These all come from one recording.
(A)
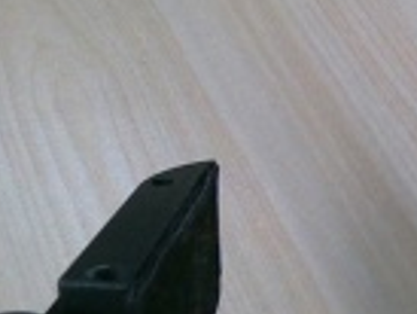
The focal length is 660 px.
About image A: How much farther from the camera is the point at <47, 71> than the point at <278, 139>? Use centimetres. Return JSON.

{"estimate_cm": 3.1}

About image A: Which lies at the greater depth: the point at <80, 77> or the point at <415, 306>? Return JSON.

{"estimate": "point at <80, 77>"}

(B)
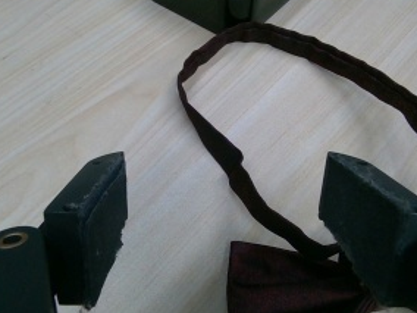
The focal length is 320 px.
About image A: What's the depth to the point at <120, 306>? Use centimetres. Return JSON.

{"estimate_cm": 7.1}

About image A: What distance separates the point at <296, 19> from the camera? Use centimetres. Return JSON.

{"estimate_cm": 18.6}

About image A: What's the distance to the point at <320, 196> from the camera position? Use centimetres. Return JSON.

{"estimate_cm": 16.8}

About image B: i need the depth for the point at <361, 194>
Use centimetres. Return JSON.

{"estimate_cm": 8.2}

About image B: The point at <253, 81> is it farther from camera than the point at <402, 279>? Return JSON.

{"estimate": true}

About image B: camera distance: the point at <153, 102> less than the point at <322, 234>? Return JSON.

{"estimate": false}

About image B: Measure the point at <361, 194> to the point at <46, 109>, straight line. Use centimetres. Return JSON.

{"estimate_cm": 17.9}

